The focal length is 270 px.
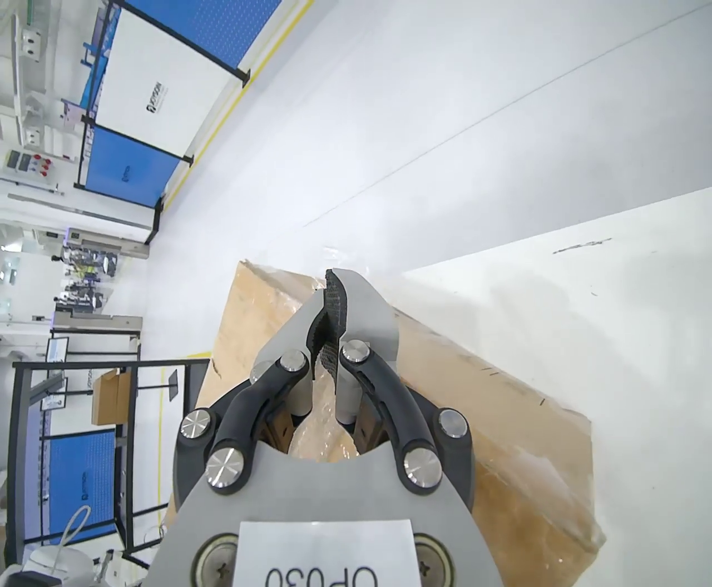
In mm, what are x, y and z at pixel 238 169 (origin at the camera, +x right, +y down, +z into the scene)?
(-860, -1023, 2301)

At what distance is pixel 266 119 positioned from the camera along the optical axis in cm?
203.6

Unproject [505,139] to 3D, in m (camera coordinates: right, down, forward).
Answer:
(0.545, -0.478, 0.816)

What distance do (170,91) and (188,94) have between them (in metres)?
0.147

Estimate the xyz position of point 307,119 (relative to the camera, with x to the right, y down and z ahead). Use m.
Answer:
(-0.185, -1.040, 1.627)

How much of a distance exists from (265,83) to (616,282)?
106.31 inches

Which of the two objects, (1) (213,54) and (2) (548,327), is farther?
(1) (213,54)

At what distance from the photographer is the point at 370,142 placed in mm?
1245

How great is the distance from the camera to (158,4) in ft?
5.536

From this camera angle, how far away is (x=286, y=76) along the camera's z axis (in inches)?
74.00

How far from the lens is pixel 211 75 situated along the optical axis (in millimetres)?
2253

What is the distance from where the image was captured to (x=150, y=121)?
2.594 m

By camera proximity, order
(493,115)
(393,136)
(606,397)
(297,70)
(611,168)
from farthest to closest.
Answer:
(297,70) → (393,136) → (493,115) → (611,168) → (606,397)

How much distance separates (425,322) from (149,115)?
343.0 cm

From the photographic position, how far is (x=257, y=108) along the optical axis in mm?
2175

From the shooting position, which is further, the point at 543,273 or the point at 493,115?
the point at 493,115

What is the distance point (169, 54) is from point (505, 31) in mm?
2480

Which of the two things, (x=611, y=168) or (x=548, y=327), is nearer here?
(x=548, y=327)

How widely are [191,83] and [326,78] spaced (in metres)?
1.565

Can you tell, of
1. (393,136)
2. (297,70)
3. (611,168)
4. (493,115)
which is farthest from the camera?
(297,70)

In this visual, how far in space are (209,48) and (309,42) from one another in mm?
933

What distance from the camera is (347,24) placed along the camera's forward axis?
1437 mm

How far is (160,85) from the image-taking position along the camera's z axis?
2277 mm
